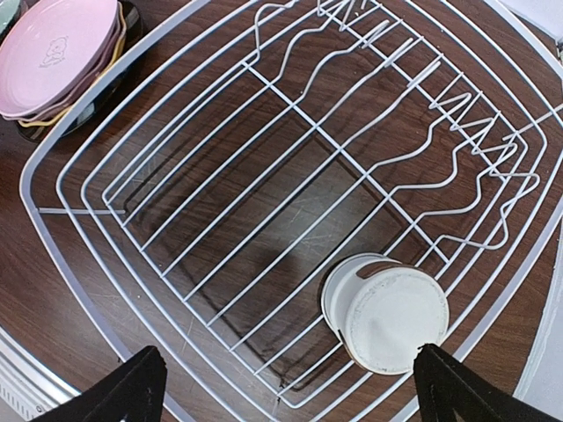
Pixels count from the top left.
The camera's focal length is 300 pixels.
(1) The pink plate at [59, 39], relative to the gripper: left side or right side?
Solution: Left.
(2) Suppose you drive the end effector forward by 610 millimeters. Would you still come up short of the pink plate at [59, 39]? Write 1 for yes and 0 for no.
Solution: 0
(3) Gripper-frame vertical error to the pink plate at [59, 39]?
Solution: 179 millimeters up.
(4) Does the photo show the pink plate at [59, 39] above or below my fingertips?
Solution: Above.
